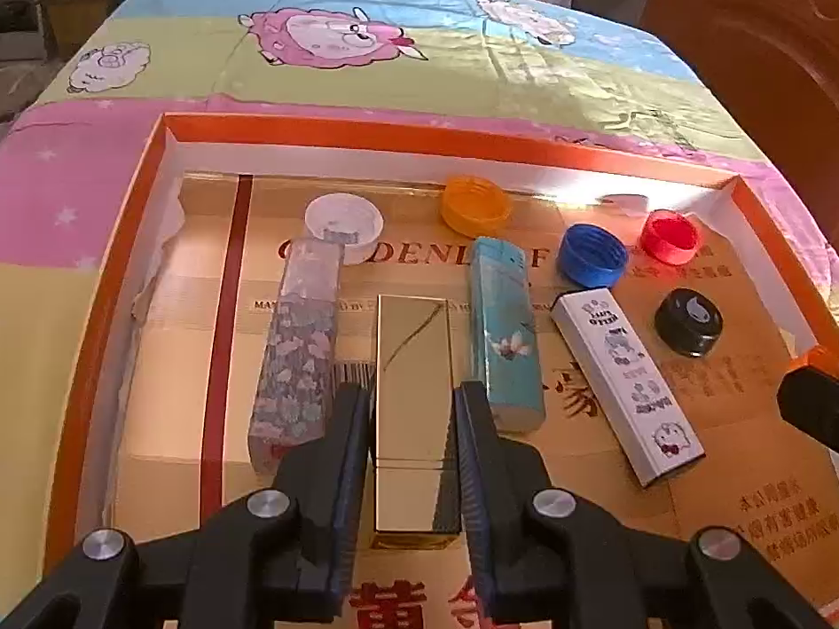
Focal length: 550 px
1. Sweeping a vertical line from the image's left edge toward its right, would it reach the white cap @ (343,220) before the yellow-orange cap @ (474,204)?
yes
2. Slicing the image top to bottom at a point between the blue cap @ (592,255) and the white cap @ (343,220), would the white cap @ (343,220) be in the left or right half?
left
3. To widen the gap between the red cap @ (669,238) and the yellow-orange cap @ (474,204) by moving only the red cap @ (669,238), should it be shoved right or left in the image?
right
